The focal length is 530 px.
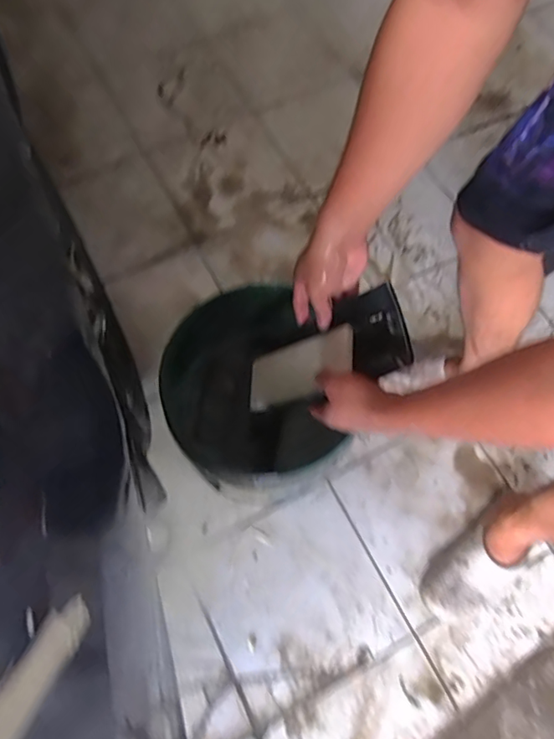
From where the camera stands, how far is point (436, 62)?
0.414 meters

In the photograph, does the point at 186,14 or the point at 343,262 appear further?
the point at 186,14

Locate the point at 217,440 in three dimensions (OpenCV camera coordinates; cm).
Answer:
(-9.1, 10.8, 81.4)

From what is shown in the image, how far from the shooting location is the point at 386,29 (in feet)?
1.376

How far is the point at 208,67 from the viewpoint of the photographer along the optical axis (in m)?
1.474

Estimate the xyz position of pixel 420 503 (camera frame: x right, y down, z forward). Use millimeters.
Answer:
(270, 251, 1006)

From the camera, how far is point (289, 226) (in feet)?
4.121

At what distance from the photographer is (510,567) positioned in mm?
913

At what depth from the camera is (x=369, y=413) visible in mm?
533

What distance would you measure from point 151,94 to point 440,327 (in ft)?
3.265

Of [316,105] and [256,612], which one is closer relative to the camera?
[256,612]

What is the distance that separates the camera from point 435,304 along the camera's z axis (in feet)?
3.872

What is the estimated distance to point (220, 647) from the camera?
0.906 meters

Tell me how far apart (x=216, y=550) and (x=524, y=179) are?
75.5 cm

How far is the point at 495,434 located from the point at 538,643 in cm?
72.2

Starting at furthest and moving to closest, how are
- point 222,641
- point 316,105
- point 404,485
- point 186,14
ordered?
point 186,14
point 316,105
point 404,485
point 222,641

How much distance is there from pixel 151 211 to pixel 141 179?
7.26 inches

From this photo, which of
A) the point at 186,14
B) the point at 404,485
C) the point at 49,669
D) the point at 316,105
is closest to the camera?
the point at 49,669

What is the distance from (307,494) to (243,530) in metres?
0.136

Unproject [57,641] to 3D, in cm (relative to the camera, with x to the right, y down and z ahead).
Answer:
(-11.2, 13.8, 27.2)

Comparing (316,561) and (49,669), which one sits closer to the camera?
(49,669)

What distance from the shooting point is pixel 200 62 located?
1468mm

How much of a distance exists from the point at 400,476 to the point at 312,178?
740mm
